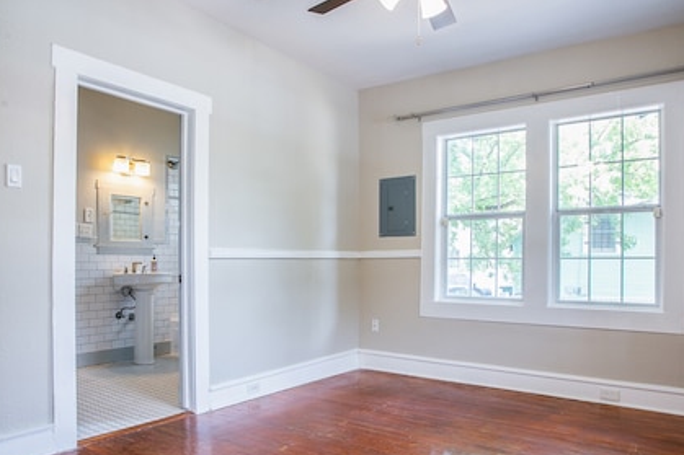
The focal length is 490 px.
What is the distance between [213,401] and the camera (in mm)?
3412

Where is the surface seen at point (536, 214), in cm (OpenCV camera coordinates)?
(157, -9, 412)

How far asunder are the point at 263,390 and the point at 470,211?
2388mm

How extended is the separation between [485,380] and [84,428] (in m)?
3.14

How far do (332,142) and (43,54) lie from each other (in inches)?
103

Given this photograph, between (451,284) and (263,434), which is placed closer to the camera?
(263,434)

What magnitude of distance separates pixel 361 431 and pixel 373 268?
7.02 feet

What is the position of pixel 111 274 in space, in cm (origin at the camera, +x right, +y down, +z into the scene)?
(-246, 51, 513)

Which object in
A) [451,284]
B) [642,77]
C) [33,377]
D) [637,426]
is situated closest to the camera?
[33,377]

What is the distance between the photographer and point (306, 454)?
104 inches

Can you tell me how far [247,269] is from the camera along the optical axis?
12.5ft

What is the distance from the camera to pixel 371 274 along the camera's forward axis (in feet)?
16.3

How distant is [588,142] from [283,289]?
2.70 m

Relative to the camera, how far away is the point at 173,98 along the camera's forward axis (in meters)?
3.31

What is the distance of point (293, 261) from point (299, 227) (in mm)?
317

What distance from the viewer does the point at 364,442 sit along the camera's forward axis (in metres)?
2.82

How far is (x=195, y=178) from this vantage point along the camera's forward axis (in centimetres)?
343

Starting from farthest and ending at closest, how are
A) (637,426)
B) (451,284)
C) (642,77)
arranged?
(451,284)
(642,77)
(637,426)

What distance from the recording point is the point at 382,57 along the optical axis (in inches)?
171

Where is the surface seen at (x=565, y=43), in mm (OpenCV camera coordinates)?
(1738, -1424, 4069)

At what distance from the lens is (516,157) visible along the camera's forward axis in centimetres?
432

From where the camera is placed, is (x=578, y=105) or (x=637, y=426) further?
(x=578, y=105)

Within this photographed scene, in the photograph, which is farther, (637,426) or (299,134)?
(299,134)
